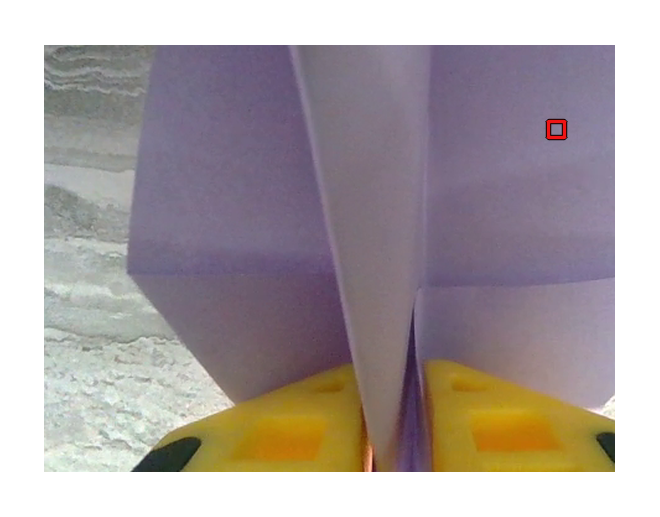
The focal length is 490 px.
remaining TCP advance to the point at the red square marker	2.4 centimeters
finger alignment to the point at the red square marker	3.2 centimeters to the right / 4.4 centimeters up
